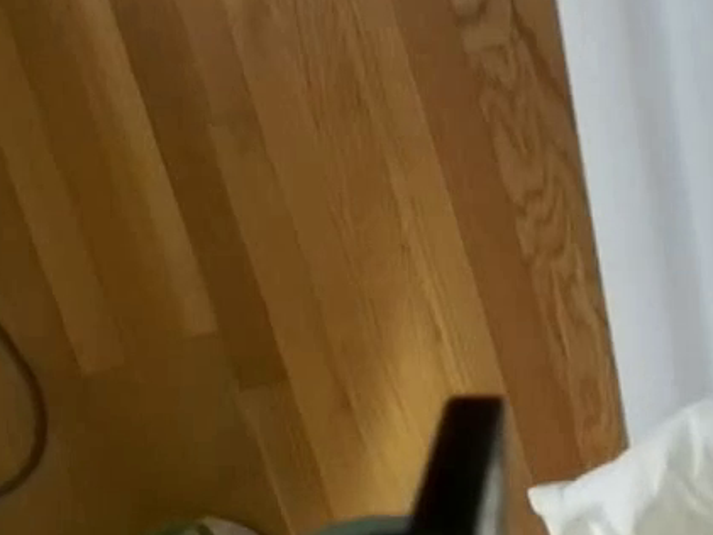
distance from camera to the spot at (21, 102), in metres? 1.451 m
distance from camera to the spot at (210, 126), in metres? 1.389 m
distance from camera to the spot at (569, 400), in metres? 1.320 m
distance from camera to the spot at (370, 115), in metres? 1.328 m
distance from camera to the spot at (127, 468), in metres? 1.504 m
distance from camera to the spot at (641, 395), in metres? 0.259 m
